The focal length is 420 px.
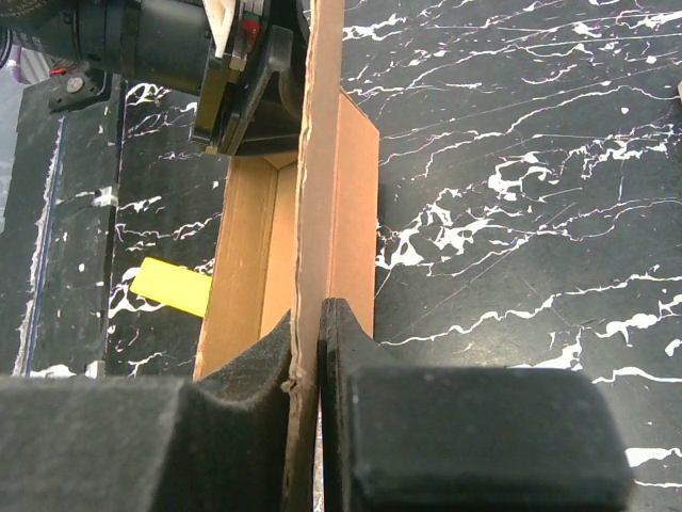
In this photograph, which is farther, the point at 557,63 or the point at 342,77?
the point at 342,77

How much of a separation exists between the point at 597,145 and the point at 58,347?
17.20 inches

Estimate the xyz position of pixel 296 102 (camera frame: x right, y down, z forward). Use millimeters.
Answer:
(-24, -84, 225)

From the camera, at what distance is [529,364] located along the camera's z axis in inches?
9.87

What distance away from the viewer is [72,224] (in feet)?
1.248

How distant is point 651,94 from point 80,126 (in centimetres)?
50.7

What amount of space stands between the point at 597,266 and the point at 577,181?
6.1 cm

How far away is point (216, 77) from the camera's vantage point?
7.72 inches

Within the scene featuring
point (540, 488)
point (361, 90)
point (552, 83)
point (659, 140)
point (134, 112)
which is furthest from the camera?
point (134, 112)

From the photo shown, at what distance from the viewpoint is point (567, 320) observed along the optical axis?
0.254 m

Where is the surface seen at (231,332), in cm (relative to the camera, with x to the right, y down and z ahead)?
(-6.7, 4.4, 25.6)

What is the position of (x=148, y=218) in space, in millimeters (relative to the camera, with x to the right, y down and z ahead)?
(-166, -36, 359)

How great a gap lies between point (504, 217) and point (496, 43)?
158 mm

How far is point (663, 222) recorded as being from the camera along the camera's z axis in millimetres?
261

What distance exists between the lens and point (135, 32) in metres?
0.192

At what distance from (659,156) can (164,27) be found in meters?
0.309

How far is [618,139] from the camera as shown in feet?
0.943

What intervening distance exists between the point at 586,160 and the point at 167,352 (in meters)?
0.329

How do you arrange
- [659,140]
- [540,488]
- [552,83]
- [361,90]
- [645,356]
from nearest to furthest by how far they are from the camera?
[540,488]
[645,356]
[659,140]
[552,83]
[361,90]

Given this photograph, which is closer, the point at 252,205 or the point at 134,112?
the point at 252,205

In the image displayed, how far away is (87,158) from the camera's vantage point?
16.03 inches

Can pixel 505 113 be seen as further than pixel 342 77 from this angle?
No

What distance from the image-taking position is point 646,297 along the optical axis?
0.249m
